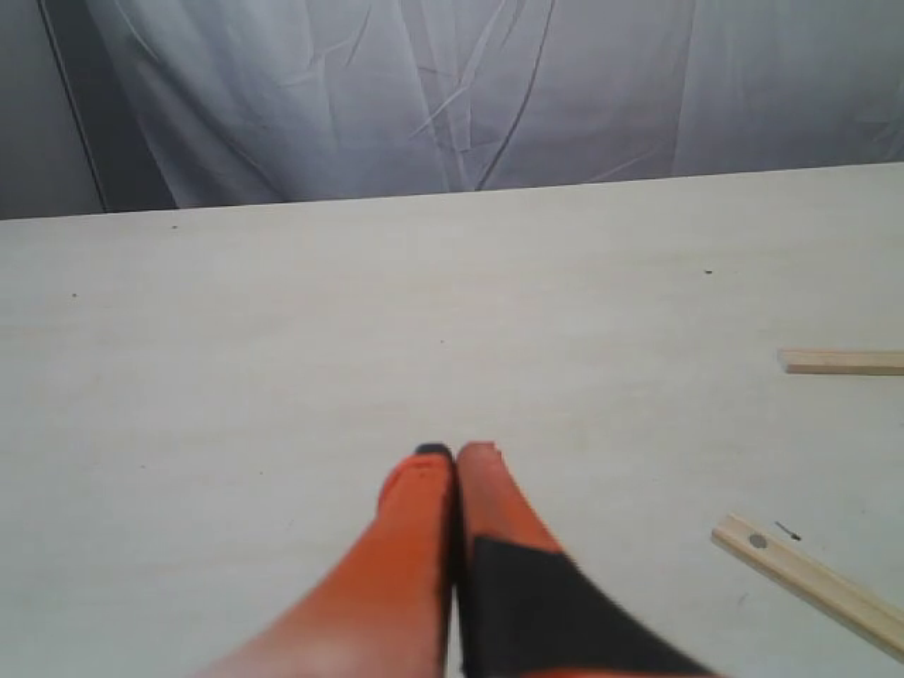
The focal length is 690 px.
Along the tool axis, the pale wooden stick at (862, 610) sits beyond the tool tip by one hundred thirty millimetres.
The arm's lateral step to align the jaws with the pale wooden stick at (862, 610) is one hundred seventy-one millimetres right.
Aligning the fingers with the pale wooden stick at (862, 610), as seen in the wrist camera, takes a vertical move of one hundred fifty millimetres down.
